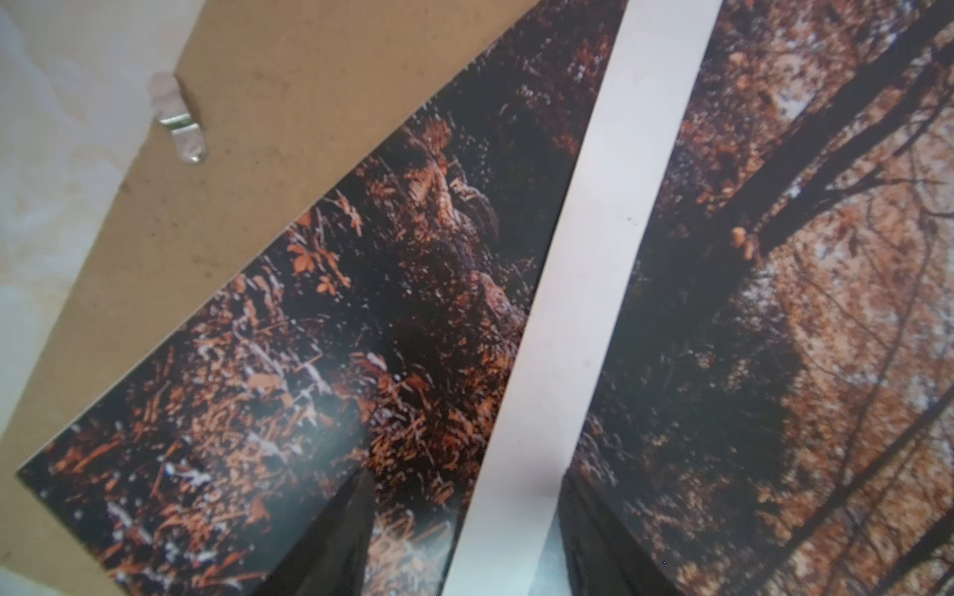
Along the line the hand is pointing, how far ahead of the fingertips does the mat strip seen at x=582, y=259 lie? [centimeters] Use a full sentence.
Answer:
Counting only the direction the gripper points, the mat strip seen at x=582, y=259 is ahead of the jaw tips by 3.1 centimeters.
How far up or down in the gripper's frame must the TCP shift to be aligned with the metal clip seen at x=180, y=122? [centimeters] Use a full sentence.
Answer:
In the gripper's own frame, the vertical correction needed to align with the metal clip seen at x=180, y=122 is 8.7 centimeters up.
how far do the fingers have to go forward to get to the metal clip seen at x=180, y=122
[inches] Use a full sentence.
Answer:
The approach-axis offset between the TCP and the metal clip seen at x=180, y=122 is 1.6 inches.
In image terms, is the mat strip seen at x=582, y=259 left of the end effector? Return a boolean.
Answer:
false
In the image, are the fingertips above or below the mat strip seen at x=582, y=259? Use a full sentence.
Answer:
The fingertips appear below the mat strip seen at x=582, y=259 in the image.
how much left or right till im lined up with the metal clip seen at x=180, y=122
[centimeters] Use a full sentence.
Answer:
Taken left-right from the claw, the metal clip seen at x=180, y=122 is located 7.6 centimeters to the left.
